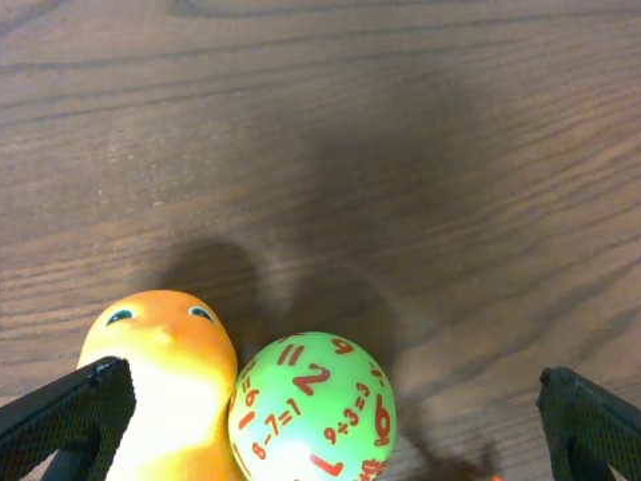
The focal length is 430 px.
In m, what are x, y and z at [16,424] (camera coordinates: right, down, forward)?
(-0.048, 0.029, 0.069)

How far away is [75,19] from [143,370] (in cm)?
23.0

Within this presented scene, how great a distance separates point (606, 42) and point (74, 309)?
1.094 ft

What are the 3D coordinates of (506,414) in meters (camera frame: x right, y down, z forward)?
(0.089, 0.083, 0.203)

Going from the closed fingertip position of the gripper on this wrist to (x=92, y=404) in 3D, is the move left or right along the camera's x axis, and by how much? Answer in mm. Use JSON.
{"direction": "left", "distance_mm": 46}

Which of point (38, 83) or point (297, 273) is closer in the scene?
point (297, 273)

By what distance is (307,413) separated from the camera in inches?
5.73

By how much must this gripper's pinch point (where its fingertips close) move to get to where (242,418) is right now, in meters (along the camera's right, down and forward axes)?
(-0.030, 0.029, 0.061)

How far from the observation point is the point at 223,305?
22.1cm

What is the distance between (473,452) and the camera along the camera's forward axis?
0.656ft

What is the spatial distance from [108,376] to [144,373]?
0.218 ft

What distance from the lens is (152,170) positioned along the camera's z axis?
0.240 metres

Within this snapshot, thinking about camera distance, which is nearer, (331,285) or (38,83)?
(331,285)

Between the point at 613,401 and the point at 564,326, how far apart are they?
0.155 meters

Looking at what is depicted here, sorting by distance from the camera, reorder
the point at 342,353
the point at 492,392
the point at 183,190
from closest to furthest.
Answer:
the point at 342,353, the point at 492,392, the point at 183,190

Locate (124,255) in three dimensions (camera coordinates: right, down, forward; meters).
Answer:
(-0.102, 0.008, 0.229)

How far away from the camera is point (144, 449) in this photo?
0.155 m

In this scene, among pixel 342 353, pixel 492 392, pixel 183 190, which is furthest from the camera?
pixel 183 190

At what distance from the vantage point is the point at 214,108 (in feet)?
0.811

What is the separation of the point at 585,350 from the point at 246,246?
178mm

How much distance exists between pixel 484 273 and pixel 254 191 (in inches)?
5.03

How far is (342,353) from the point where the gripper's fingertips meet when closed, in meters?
0.070

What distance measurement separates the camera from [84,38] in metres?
0.261

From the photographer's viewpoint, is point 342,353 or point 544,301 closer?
point 342,353

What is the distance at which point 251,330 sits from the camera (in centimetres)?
21.7

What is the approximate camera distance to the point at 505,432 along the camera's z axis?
0.201 metres

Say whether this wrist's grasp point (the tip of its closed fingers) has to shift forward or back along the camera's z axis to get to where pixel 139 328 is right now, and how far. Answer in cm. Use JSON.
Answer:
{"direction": "forward", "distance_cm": 6.3}
